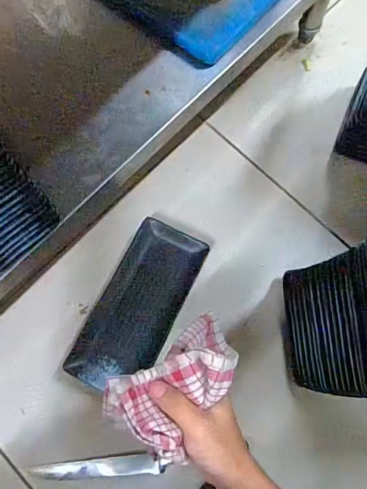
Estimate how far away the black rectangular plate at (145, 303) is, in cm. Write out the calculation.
Edges: (179, 230), (96, 388)
Actual span ≈ 27.2 cm
Span in pixels = √((179 − 96)² + (388 − 230)²) = 178 px
Focal length ≈ 390 px
Depth = focal length × actual span ÷ span in pixels = 390 × 27.2 ÷ 178 = 59.6 cm
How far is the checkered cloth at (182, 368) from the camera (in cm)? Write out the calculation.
Edges: (221, 332), (135, 437)
Actual span ≈ 13.2 cm
Span in pixels = √((221 − 135)² + (437 − 332)²) = 136 px
Depth = focal length × actual span ÷ span in pixels = 390 × 13.2 ÷ 136 = 37.9 cm
